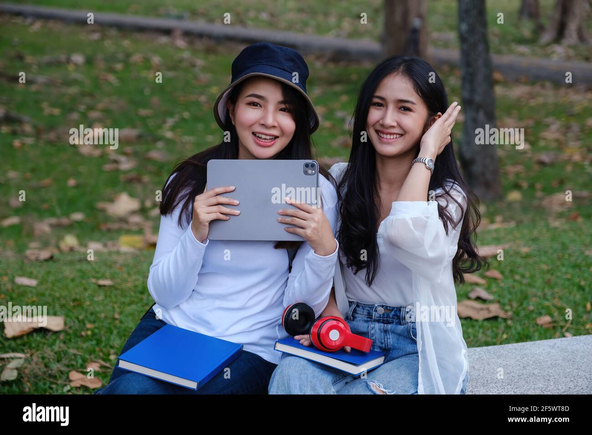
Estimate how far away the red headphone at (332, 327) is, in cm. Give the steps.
Edge pixels: (282, 314), (370, 350)
Physical size parallel to the image plane: about 34.0 cm
Apparent size = sqrt((370 - 282)^2 + (350 - 314)^2) = 95 px
Focal length: about 630 px
Depth = focal length * physical size / apparent size = 630 * 34.0 / 95 = 225.5 cm
